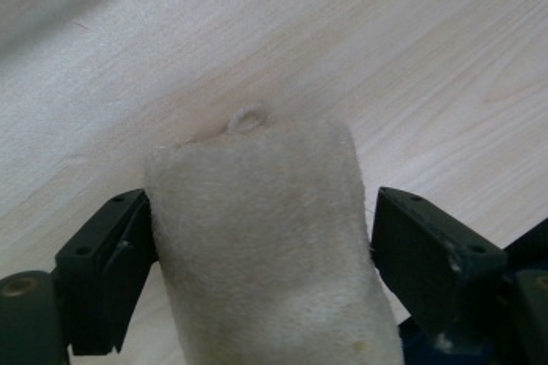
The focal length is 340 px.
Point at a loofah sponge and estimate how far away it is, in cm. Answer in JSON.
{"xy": [282, 313], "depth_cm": 7.6}
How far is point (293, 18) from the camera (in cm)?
11.8
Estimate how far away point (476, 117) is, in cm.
14.0
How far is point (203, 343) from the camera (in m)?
0.080
